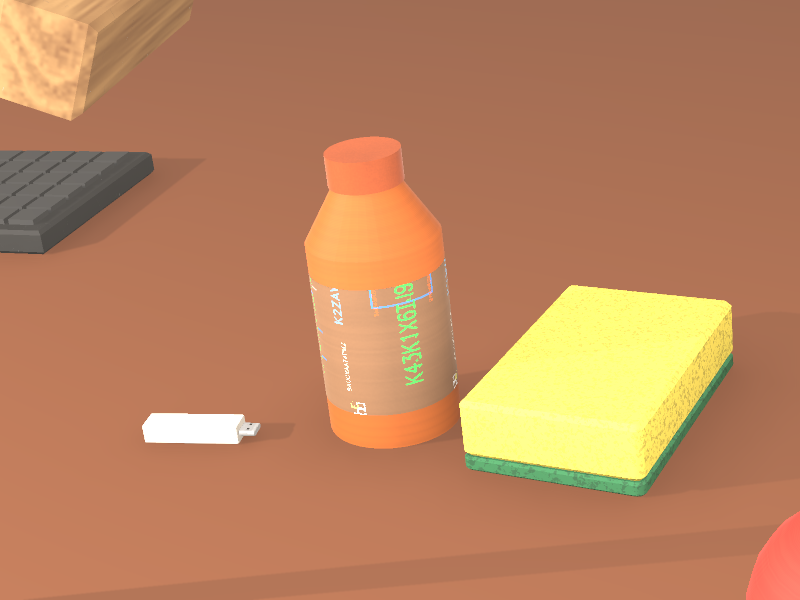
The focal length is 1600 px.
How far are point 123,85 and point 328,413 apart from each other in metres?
0.576

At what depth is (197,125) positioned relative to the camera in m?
1.066

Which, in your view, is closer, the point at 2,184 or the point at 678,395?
the point at 678,395

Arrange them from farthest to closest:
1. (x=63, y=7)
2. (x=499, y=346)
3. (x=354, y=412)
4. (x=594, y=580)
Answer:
(x=499, y=346) → (x=354, y=412) → (x=594, y=580) → (x=63, y=7)

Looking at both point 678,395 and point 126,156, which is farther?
point 126,156

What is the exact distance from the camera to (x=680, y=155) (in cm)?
90.9

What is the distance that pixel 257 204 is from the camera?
913 millimetres

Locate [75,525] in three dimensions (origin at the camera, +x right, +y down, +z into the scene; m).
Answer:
(-0.124, 0.086, 0.610)

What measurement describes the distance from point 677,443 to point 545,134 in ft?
1.284

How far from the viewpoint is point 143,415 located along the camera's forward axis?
0.687 m

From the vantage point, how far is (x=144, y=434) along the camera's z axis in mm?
662

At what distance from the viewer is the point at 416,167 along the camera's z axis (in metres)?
0.940

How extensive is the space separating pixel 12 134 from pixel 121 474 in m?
0.512

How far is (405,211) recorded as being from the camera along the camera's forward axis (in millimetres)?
611

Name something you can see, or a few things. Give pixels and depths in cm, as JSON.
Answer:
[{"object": "sponge", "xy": [599, 389], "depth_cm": 60.0}, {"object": "bottle", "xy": [381, 302], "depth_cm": 61.1}]

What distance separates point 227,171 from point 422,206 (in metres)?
0.370

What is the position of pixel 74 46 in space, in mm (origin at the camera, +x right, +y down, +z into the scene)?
(-77, -60, 378)

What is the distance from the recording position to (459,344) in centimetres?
71.6
